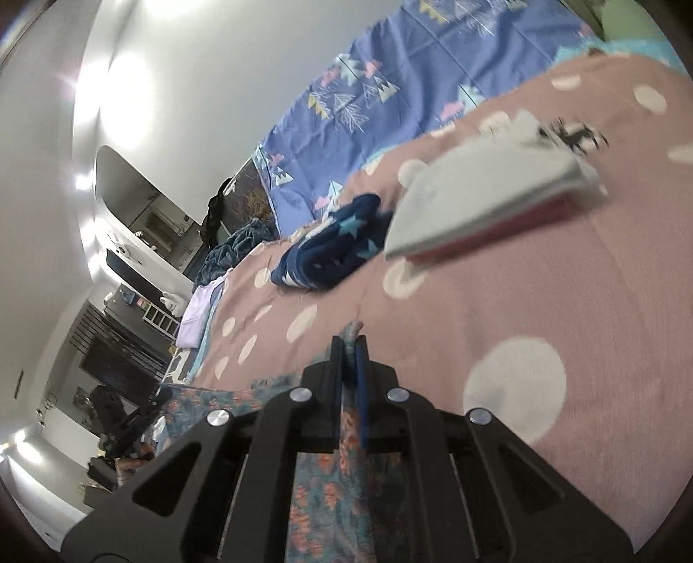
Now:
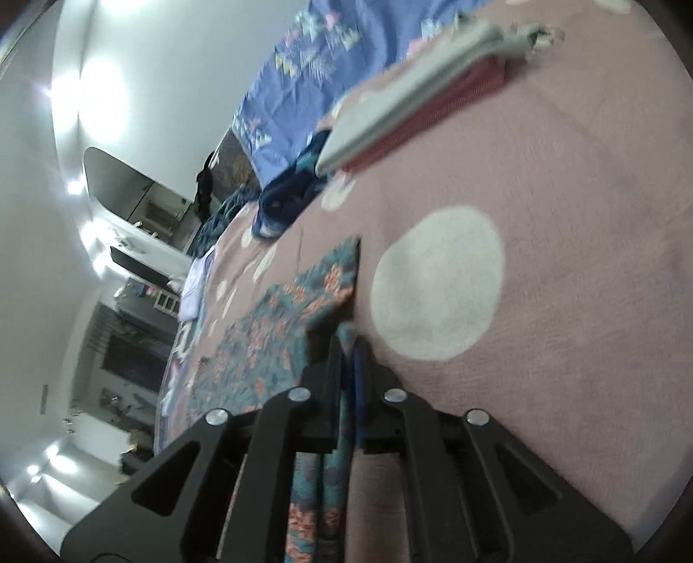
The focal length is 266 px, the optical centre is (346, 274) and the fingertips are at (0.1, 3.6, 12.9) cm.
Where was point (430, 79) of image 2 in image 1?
[515, 201]
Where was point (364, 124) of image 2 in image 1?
[441, 224]
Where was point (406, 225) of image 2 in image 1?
[488, 343]
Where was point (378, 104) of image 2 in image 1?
[454, 204]
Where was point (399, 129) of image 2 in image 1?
[476, 238]
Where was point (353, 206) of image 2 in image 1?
[425, 305]
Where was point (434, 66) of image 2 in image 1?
[519, 190]
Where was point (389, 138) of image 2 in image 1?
[463, 243]
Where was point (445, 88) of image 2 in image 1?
[526, 212]
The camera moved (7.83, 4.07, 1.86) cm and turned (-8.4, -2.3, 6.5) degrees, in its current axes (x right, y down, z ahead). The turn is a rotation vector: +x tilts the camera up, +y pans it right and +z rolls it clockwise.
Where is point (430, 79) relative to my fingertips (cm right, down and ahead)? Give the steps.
Match in image 1: (515, 201)
Lens distortion: too large to triangulate
Depth ≈ 15.6 cm
Right of the camera ≈ 6.4 cm
Down from the camera ≈ -15.0 cm
From the fingertips = (right, down, depth) - fingertips = (6.4, -15.0, 15.6) - (0.1, 3.6, 12.9) = (6.3, -18.6, 2.7) cm
Is that point where the fingertips would close? no
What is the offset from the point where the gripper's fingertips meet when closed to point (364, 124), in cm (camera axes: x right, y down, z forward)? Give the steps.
Match in image 1: (441, 224)
Lens distortion: noticeable, but triangulation still works here
Corrected for the turn = (441, 224) rotated by (8.4, 2.3, -6.5) degrees = (449, 169)
Parallax in x = 449 - 364 = 85 px
Pixels from centre = 449 - 346 = 103 px
Depth = (focal length · move right - pixels from centre · move ahead) / parallax = (266 · 7.83 - 103 · 1.86) / 85 = (2082.78 - 191.58) / 85 = 1891.2 / 85 = 22.2 cm
Right of the camera ≈ 1.6 cm
Down from the camera ≈ -14.2 cm
From the fingertips = (right, down, depth) - fingertips = (1.6, -14.2, 22.2) - (0.1, 3.6, 12.9) = (1.5, -17.8, 9.3) cm
Is that point where the fingertips would close? no
